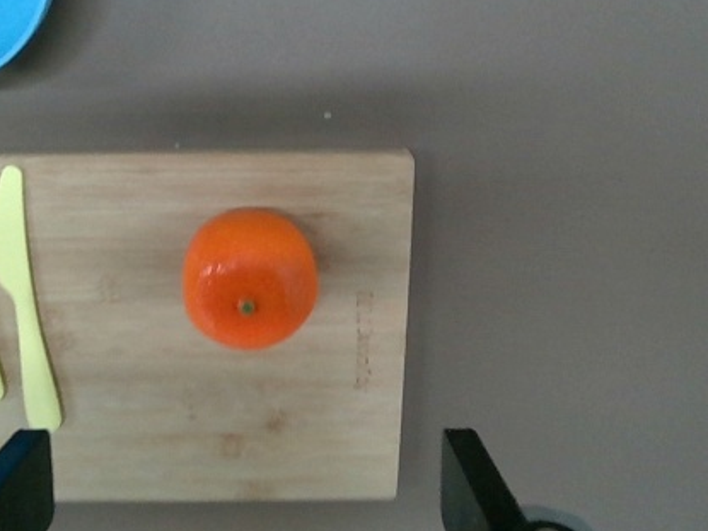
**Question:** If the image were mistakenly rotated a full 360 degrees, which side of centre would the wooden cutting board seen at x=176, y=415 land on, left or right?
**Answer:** left

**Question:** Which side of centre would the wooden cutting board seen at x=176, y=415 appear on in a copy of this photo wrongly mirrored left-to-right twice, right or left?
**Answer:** left

